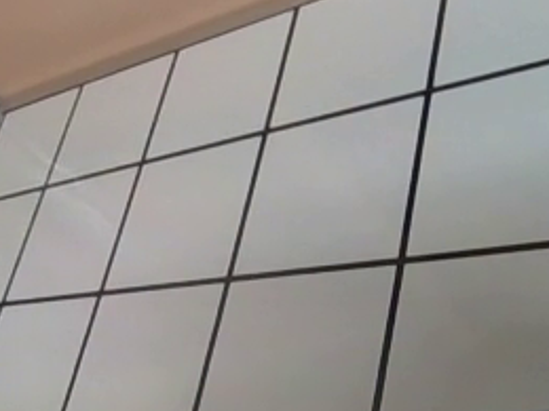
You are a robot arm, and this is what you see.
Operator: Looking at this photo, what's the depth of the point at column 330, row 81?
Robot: 0.504 m
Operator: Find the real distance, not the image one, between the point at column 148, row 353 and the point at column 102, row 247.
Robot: 0.104 m
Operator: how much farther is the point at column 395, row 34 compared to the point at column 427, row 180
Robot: 0.071 m
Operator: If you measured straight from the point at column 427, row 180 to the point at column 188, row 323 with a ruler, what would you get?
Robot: 0.144 m
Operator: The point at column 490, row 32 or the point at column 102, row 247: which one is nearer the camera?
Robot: the point at column 490, row 32
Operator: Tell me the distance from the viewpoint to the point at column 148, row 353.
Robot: 0.461 m
